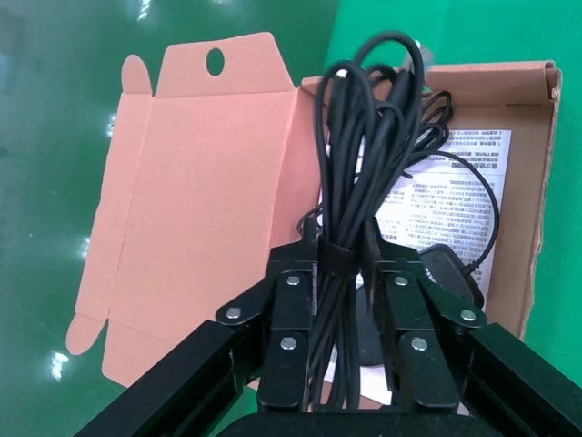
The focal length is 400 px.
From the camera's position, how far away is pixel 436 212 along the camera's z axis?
0.27m

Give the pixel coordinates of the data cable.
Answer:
(367,173)

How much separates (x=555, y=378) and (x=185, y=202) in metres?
0.34

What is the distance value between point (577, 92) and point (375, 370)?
0.22 meters

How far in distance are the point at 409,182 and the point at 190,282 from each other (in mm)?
214

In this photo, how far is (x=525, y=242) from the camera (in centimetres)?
23.4

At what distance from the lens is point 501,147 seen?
0.25 metres

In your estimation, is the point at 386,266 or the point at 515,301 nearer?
the point at 386,266

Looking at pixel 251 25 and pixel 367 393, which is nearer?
pixel 367 393

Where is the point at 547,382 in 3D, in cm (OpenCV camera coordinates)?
(5.5, 3.5, 8.1)

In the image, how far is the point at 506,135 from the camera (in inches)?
9.68

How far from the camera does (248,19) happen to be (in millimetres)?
393

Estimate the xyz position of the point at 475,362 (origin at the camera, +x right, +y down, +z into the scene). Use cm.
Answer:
(4.6, 3.6, 9.6)

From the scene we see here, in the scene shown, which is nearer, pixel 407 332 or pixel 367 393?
pixel 407 332

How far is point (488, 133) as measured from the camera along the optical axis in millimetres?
252

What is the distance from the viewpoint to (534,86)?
0.713 feet

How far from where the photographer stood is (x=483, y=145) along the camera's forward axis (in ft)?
0.83

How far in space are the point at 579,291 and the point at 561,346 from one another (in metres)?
0.03
